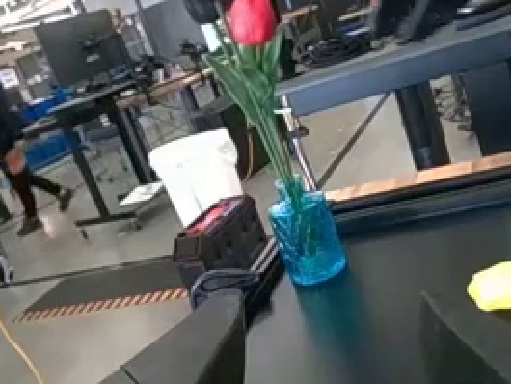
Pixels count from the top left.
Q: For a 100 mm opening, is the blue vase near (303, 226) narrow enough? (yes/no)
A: Yes.
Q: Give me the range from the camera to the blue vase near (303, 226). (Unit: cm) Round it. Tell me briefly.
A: The distance between the lens and the blue vase near (303, 226) is 64 cm.
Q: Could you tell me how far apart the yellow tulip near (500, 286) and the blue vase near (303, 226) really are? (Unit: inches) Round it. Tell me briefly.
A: distance from the yellow tulip near (500, 286) to the blue vase near (303, 226) is roughly 9 in
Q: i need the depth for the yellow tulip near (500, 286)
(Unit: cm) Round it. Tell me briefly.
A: The z-distance from the camera to the yellow tulip near (500, 286) is 48 cm.
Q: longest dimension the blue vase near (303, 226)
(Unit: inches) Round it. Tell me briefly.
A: End to end, the blue vase near (303, 226) spans about 4 in.
